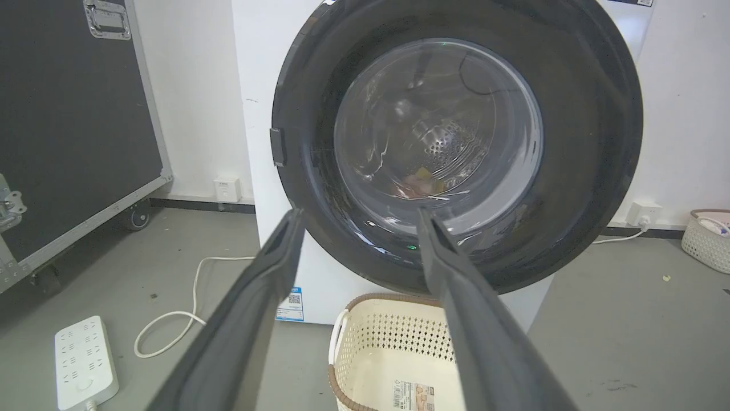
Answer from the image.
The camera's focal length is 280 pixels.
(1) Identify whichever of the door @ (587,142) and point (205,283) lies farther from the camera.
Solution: Point (205,283)
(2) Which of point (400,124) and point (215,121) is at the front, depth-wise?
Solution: Point (400,124)
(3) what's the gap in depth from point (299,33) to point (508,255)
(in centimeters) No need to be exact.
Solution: About 6 centimetres
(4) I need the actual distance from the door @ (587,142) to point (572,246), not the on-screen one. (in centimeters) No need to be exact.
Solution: About 15 centimetres
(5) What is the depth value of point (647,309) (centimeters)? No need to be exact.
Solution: About 77 centimetres
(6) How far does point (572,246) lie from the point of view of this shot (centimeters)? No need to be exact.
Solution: About 39 centimetres
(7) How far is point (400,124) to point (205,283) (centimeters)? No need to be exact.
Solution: About 74 centimetres
